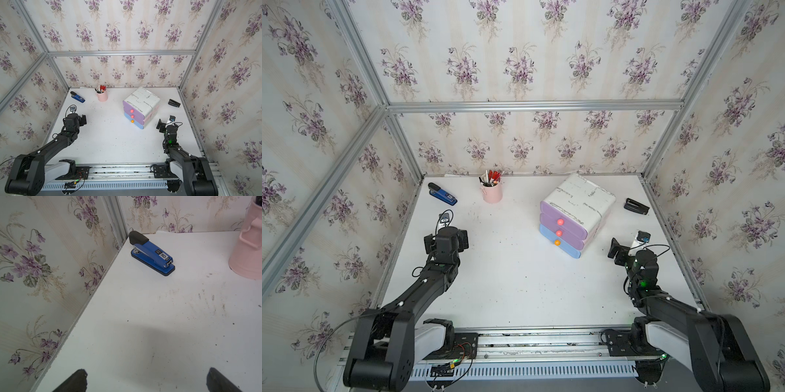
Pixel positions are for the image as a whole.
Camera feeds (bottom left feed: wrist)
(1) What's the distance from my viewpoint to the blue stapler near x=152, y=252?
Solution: 291 millimeters
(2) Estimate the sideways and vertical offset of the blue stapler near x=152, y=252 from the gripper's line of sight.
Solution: 13 millimeters right, 58 millimeters up
